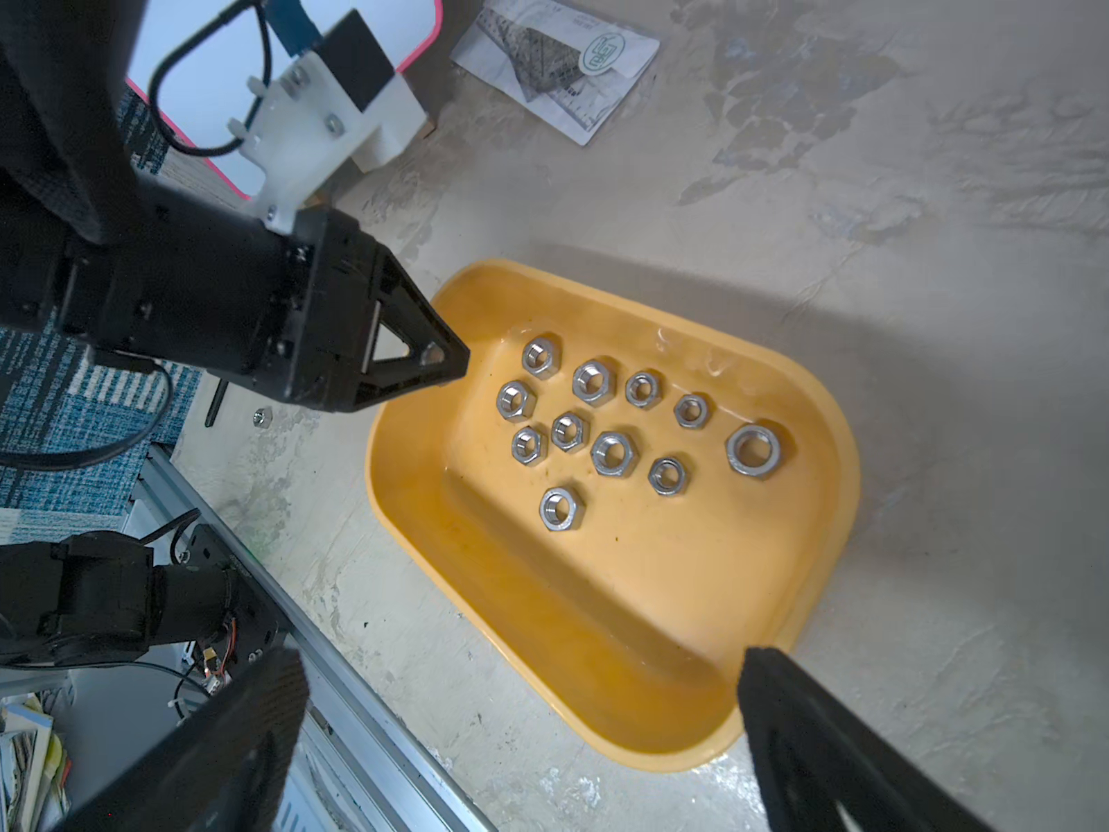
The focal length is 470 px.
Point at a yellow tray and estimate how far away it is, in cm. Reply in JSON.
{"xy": [623, 608], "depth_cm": 25.6}
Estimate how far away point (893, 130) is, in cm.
23.7
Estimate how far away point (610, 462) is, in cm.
27.7
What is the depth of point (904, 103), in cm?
23.7
